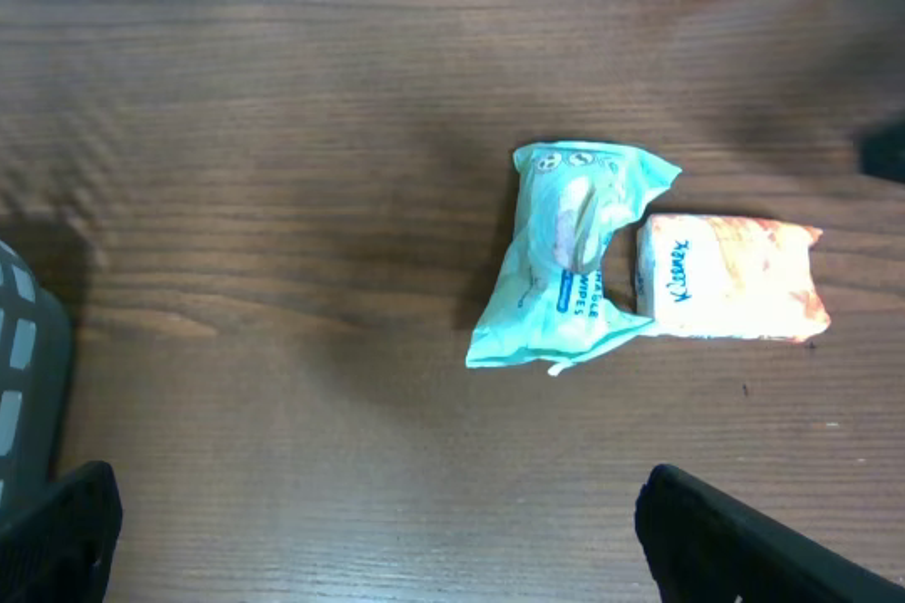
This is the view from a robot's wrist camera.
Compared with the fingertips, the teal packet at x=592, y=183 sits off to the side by 3.8 inches right.
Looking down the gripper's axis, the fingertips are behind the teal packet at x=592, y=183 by 6.7 inches.
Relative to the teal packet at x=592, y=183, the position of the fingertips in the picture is lower.
